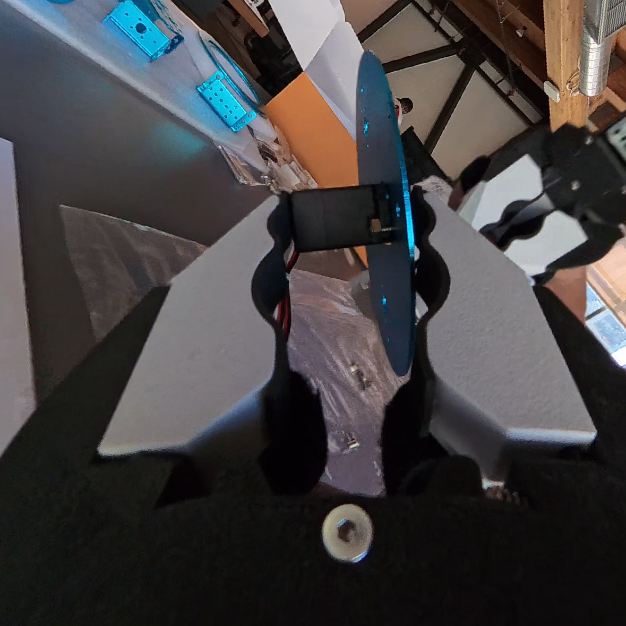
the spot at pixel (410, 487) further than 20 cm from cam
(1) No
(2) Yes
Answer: (1)
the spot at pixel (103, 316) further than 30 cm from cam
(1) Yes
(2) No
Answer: (2)
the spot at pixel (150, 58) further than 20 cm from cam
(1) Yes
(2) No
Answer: (1)
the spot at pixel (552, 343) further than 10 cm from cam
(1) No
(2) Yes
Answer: (1)
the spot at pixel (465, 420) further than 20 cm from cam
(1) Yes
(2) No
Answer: (2)
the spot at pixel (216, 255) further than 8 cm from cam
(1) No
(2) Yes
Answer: (2)
